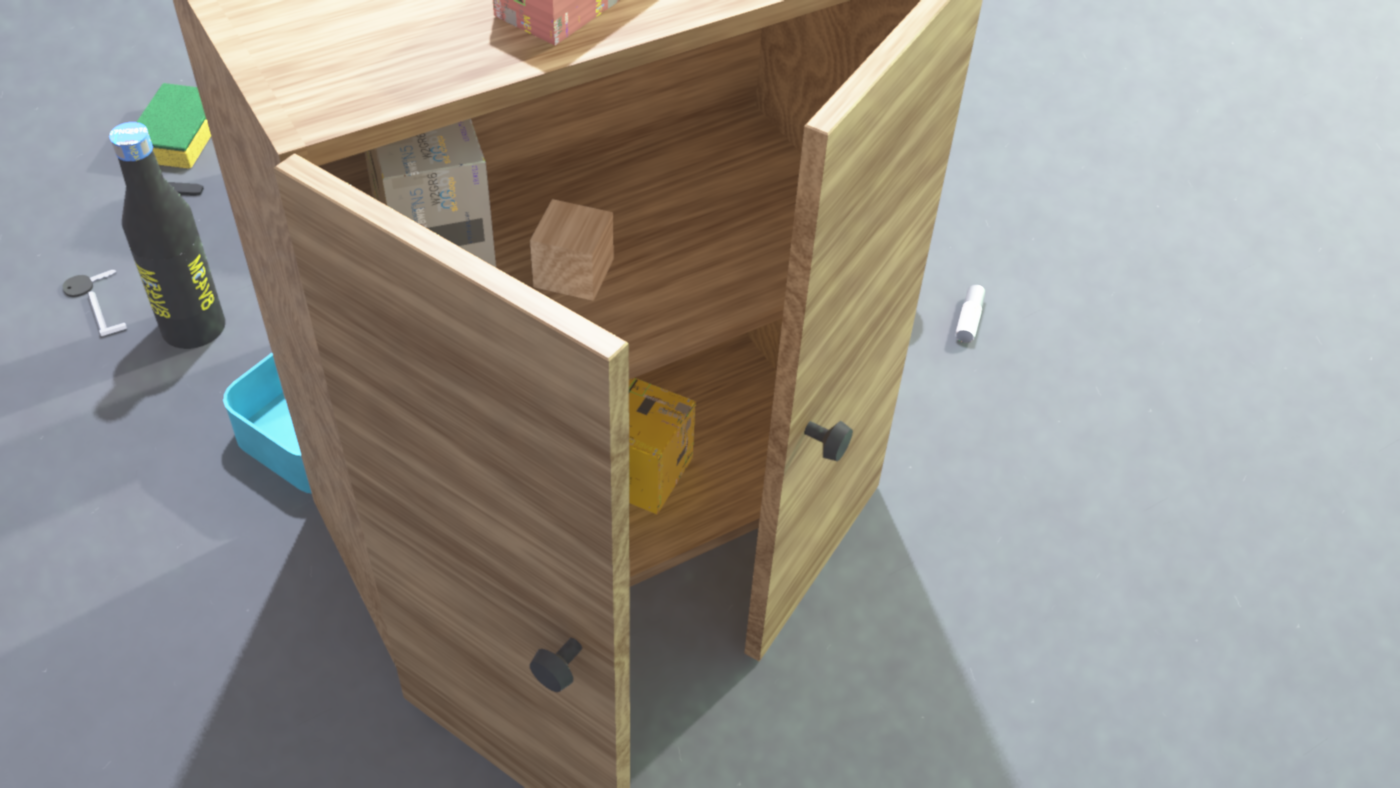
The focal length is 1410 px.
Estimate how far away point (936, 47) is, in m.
0.831
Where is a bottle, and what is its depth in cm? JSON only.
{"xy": [166, 246], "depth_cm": 123.4}
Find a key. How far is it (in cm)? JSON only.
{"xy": [83, 283], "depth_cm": 137.6}
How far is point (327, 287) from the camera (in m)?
0.740
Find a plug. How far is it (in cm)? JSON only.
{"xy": [187, 188], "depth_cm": 147.0}
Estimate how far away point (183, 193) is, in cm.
146.9
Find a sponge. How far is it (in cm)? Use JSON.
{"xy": [176, 125], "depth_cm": 150.0}
